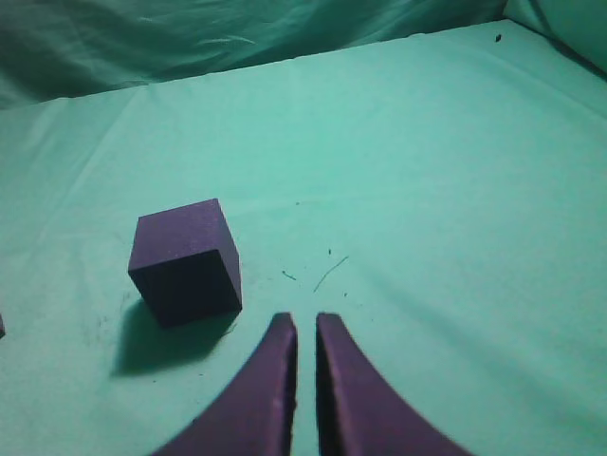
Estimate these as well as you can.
remaining TCP advance to the purple cube block at (184, 268) in inches?
5.7
How should I move, left or right, to get my gripper in line with the purple cube block at (184, 268)?
left
